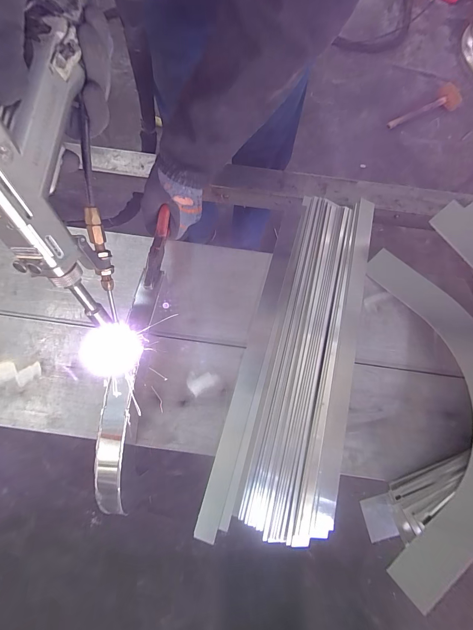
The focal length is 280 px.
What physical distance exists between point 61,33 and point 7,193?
13.3 centimetres

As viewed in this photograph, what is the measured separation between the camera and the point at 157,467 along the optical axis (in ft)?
2.967

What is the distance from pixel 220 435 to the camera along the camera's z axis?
384mm

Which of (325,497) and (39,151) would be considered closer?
(39,151)

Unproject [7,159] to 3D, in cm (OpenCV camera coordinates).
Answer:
(-14.8, -10.0, 18.1)

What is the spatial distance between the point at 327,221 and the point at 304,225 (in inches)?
1.37

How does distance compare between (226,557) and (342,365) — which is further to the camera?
(226,557)

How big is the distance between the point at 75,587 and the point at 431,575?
1.108 metres

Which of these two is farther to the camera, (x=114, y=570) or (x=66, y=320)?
(x=114, y=570)

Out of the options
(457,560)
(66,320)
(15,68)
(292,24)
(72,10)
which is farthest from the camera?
(66,320)

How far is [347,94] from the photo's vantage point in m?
1.300

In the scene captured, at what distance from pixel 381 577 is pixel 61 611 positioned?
1.031 meters

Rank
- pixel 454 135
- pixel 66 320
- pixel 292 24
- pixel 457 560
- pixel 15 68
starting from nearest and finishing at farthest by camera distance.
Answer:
pixel 15 68
pixel 292 24
pixel 457 560
pixel 66 320
pixel 454 135

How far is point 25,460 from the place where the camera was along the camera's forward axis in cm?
94.6

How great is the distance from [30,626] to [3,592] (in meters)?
0.133

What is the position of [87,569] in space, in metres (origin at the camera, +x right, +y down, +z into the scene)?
(-0.488, 0.833, 0.920)

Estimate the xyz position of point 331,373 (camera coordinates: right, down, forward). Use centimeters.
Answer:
(13.3, 8.3, 39.6)

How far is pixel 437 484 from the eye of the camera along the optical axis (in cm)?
35.2

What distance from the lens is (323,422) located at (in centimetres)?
38.2

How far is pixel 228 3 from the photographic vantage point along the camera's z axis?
0.933 ft

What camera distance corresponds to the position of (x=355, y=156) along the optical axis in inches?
48.05

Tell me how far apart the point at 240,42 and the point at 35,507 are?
1.323 m

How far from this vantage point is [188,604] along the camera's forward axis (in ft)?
2.910
